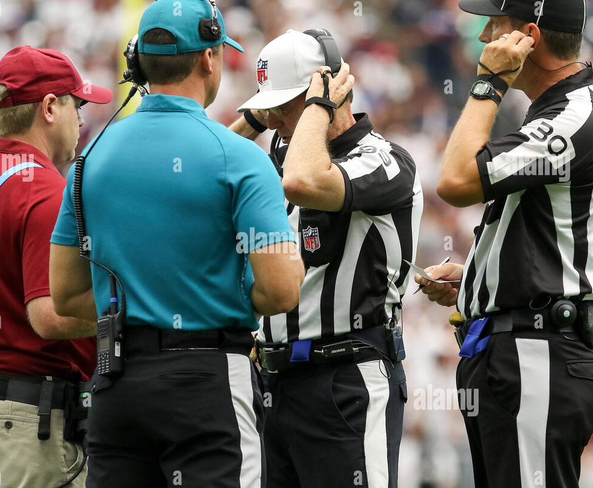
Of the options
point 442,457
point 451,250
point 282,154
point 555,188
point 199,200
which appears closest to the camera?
point 199,200

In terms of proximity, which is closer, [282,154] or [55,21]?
[282,154]

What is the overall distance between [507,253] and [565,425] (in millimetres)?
538

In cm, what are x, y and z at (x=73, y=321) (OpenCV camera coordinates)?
(-65, 22, 552)

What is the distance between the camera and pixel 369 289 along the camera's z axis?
6.11 metres

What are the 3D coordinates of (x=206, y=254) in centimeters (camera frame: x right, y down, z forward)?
(-22, 3, 467)

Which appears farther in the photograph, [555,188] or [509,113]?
[509,113]

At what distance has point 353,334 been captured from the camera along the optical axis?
605 cm

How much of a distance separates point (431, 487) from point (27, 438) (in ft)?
21.6

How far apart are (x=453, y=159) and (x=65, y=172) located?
28.0 feet

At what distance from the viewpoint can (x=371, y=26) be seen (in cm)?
1670

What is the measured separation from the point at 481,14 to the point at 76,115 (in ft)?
4.85

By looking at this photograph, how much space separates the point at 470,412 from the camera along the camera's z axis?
562 centimetres

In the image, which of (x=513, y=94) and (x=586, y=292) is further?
(x=513, y=94)

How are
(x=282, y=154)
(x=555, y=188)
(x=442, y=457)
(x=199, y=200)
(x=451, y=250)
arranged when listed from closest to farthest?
1. (x=199, y=200)
2. (x=555, y=188)
3. (x=282, y=154)
4. (x=442, y=457)
5. (x=451, y=250)

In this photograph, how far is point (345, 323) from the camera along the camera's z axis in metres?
6.04

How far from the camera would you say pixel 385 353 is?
610 cm

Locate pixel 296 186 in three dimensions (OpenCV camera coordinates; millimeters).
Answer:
(0, -174, 5730)

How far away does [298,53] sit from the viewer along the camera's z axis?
6.43m

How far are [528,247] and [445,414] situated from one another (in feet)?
23.0

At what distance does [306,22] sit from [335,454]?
10.7 meters

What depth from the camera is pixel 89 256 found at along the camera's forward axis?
4.88 m

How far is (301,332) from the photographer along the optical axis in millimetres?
6091
